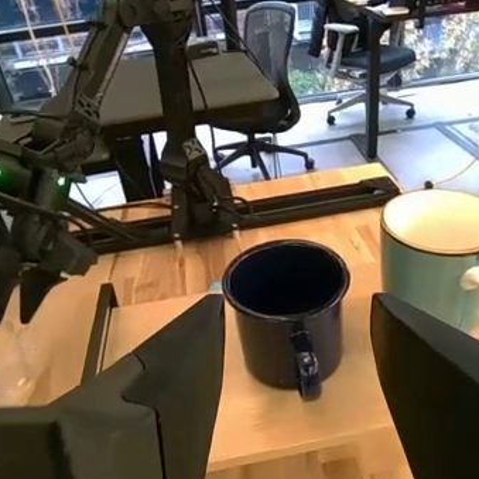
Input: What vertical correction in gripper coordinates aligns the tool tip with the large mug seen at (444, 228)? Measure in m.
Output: 0.064 m down
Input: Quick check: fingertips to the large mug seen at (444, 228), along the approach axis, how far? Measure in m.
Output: 0.235 m
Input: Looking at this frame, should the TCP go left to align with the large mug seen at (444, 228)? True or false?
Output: false
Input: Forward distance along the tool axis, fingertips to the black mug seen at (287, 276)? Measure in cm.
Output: 28.0 cm
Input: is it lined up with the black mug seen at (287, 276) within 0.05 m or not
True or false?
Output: false
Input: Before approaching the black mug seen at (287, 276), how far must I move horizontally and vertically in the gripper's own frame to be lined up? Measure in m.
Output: 0.015 m right, then 0.126 m down
